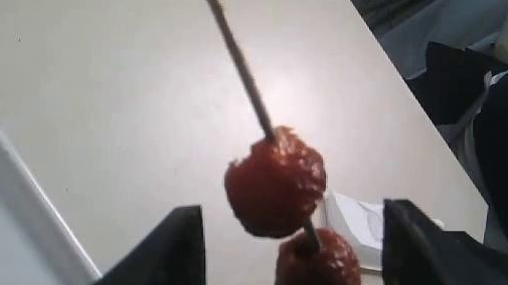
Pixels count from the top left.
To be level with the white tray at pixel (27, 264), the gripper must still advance 0.134 metres.
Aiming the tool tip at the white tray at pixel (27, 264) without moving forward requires 0.149 metres left and 0.112 metres down.
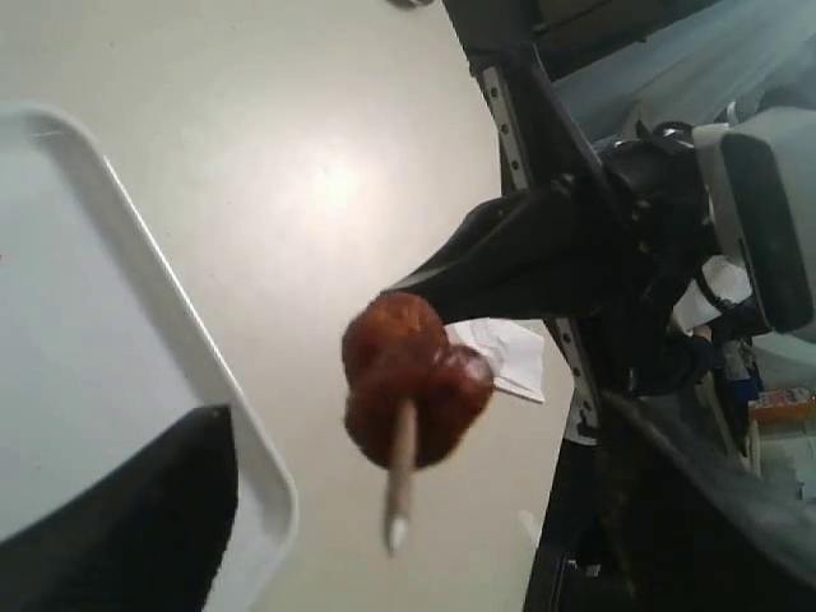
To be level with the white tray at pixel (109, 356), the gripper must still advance 0.162 metres.
